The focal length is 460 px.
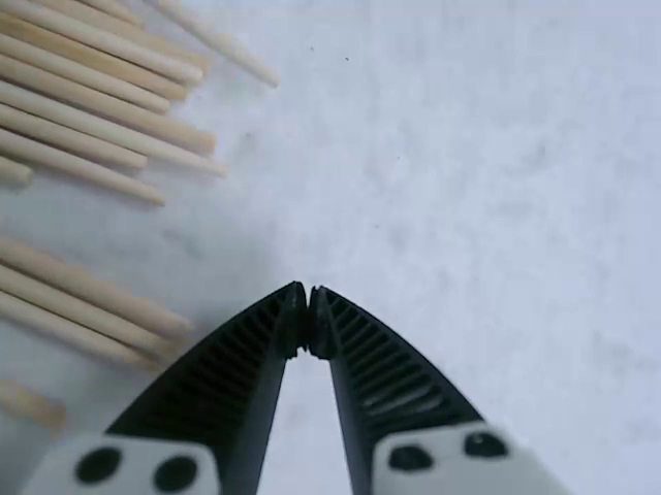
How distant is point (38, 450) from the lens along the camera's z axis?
0.134 meters

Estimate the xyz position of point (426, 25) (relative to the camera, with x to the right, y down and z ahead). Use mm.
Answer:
(35, -91, 190)

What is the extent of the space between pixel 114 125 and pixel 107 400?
8.6cm

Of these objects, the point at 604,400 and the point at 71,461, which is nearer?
the point at 71,461

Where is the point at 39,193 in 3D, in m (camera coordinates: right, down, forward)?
(-0.093, -0.017, 0.144)

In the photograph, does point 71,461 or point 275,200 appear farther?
point 275,200

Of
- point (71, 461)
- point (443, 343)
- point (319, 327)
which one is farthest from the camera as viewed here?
point (443, 343)

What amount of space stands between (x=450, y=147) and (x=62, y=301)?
0.147 m

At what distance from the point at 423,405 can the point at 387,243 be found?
0.090 m

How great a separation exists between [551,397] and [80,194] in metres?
0.184

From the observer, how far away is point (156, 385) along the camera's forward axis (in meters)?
0.096

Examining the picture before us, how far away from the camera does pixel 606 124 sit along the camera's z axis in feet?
0.693

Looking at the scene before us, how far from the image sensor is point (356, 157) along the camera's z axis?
17.5cm

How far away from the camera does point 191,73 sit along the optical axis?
157mm

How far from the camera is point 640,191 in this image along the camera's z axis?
211 millimetres

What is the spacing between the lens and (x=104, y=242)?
0.147m

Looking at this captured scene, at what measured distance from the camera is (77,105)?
0.486 feet

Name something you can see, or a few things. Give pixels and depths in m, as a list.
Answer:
- chopsticks [94, 93]: 0.149 m
